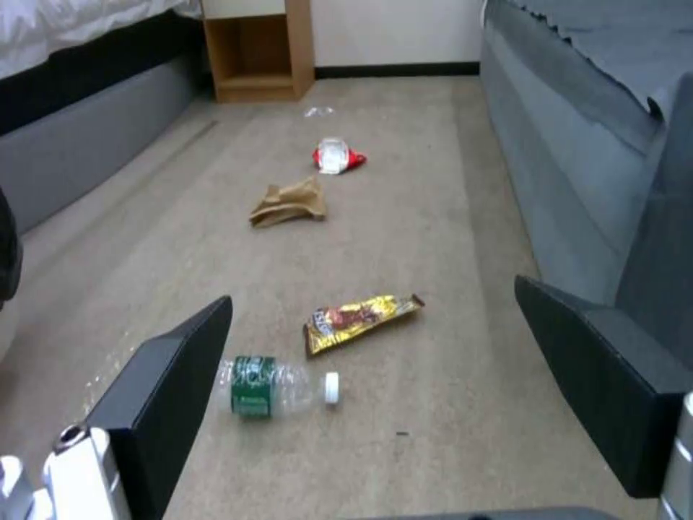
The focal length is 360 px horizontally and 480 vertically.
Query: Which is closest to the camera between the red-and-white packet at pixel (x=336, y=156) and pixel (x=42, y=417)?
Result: pixel (x=42, y=417)
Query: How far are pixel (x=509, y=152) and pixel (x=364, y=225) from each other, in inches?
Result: roughly 15 inches
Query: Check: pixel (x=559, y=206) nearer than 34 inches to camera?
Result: yes
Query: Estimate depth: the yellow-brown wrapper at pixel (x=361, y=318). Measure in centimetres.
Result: roughly 60 centimetres
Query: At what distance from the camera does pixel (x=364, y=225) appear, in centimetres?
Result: roughly 83 centimetres
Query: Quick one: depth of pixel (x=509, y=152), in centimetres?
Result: roughly 88 centimetres
